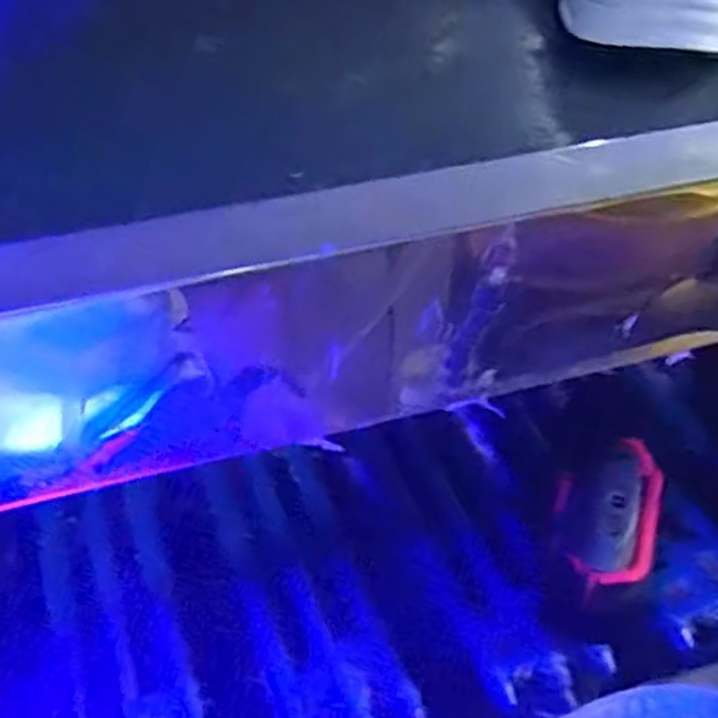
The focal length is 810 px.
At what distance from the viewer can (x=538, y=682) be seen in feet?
1.813

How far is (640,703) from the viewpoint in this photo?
499mm

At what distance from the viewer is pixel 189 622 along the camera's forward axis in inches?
23.09

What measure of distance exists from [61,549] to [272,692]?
21.0 cm

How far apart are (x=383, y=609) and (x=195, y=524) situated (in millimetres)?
170

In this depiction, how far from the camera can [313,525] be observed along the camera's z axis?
2.175ft

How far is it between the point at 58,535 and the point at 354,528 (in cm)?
23.9

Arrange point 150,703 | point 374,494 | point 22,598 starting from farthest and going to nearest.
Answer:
point 374,494
point 22,598
point 150,703

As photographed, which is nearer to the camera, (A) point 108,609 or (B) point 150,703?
(B) point 150,703

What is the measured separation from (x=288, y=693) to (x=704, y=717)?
0.845 ft

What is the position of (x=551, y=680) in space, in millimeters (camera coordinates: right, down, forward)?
(130, 219, 553)

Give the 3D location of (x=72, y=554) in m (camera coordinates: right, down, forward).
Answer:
(-0.227, 0.155, 0.621)

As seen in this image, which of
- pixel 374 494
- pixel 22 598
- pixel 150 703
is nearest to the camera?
pixel 150 703

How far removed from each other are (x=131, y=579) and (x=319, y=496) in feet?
0.554

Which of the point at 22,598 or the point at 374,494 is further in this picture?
the point at 374,494

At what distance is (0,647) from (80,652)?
0.191 feet

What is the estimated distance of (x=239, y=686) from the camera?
1.782 feet

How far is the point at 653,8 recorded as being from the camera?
425 mm

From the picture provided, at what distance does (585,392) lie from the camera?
2.552 ft

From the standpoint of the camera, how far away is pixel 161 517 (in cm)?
65.6

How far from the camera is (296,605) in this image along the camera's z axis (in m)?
0.601

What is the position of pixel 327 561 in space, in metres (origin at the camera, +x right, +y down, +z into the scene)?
(-0.026, 0.161, 0.634)
